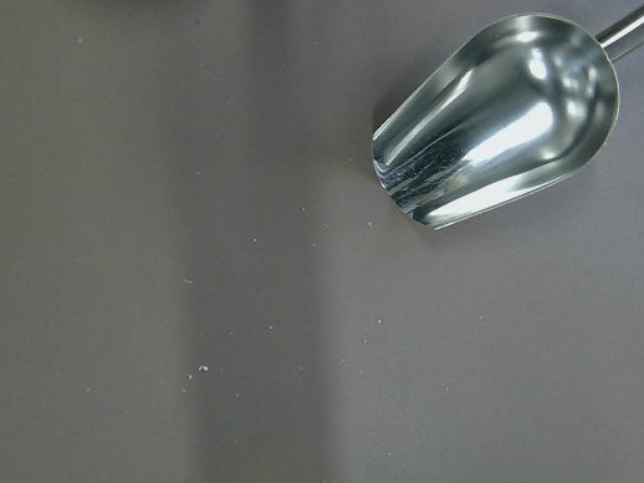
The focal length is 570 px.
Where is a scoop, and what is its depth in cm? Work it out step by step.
Position in the image: (502, 122)
Opposite edges: (528, 15), (615, 121)
Span in pixels = √((615 - 528)² + (121 - 15)²) = 137 px
True span ≈ 7.6 cm
Distance from the camera = focal length · true span / span in pixels = 570 · 7.6 / 137 = 31.6 cm
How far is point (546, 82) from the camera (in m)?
0.34
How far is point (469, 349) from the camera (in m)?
0.37
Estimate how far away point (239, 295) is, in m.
0.37
